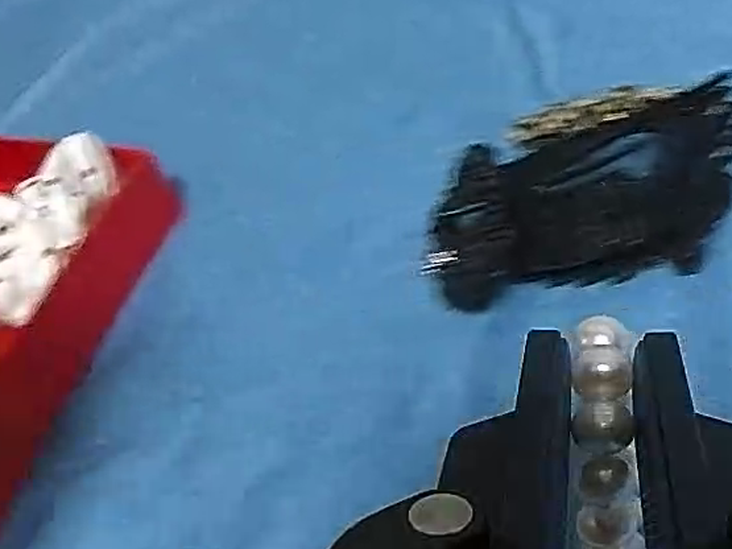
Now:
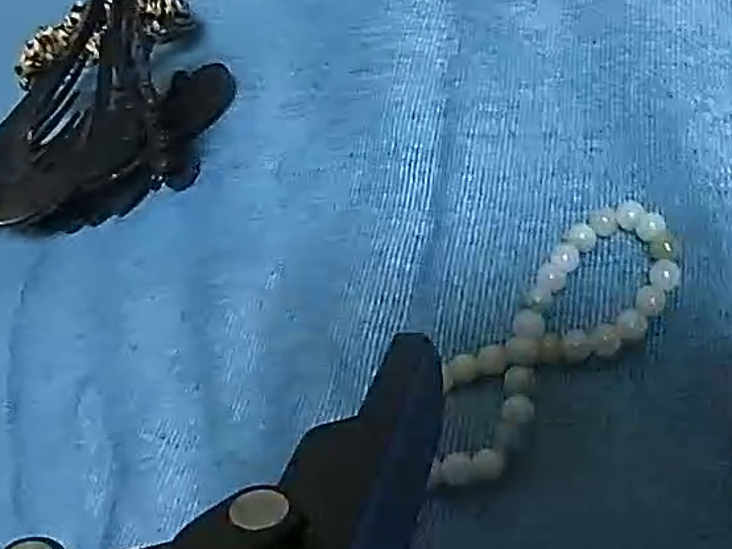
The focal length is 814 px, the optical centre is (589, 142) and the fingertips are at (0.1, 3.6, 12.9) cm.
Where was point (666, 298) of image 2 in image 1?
out of view
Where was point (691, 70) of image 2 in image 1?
out of view
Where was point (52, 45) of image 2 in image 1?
[591, 118]
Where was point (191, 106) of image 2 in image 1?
[696, 204]
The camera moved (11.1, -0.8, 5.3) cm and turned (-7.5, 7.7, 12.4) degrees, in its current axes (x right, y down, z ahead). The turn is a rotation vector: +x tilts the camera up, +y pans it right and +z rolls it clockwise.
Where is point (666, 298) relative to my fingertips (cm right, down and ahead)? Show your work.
Match in image 1: out of view, so can't triangulate
Depth by eye ≈ 14.9 cm
Right of the camera = (x − centre x) × depth / focal length = (666 − 589) × 14.9 / 814 = 1.4 cm
Down from the camera = (y − centre y) × depth / focal length = (298 − 142) × 14.9 / 814 = 2.9 cm
Offset = (right, down, depth) − fingertips = (1.4, 2.9, 14.9) − (0.1, 3.6, 12.9) = (1.3, -0.7, 2.0) cm
Between the fingers? no
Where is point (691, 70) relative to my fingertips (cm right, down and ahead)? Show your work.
Match in image 1: out of view, so can't triangulate
Depth by eye ≈ 17.9 cm
Right of the camera = (x − centre x) × depth / focal length = (691 − 589) × 17.9 / 814 = 2.2 cm
Down from the camera = (y − centre y) × depth / focal length = (70 − 142) × 17.9 / 814 = -1.6 cm
Offset = (right, down, depth) − fingertips = (2.2, -1.6, 17.9) − (0.1, 3.6, 12.9) = (2.1, -5.2, 5.0) cm
Between the fingers? no
